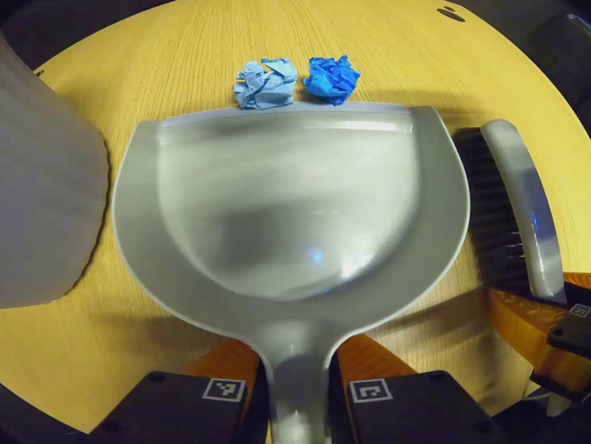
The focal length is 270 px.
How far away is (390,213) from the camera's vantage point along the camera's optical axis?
0.147m

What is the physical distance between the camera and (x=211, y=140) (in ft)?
0.483

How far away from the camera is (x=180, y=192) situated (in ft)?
0.480

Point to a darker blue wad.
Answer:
(332, 79)

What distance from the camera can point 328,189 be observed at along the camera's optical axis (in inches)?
5.85

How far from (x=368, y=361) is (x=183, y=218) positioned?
0.425ft

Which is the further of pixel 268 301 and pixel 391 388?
pixel 268 301

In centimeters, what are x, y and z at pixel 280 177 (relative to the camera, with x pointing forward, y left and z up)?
(14.9, 0.8, 2.9)

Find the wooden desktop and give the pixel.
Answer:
[167, 73]

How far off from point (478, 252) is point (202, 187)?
0.643ft

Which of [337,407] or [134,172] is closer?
[337,407]

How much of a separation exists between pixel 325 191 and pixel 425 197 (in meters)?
0.062

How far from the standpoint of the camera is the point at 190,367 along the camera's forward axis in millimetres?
85

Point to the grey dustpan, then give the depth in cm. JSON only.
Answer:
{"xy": [289, 203], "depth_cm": 14.7}

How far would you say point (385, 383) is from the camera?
0.068 m

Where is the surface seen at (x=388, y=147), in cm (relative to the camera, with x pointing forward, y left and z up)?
(15.1, -5.8, 5.4)

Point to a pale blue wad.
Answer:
[265, 85]

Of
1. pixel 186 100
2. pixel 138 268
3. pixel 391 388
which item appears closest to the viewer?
pixel 391 388

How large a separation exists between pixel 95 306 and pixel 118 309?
0.025 meters

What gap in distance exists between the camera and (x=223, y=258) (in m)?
0.142

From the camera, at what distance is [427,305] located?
0.150 m
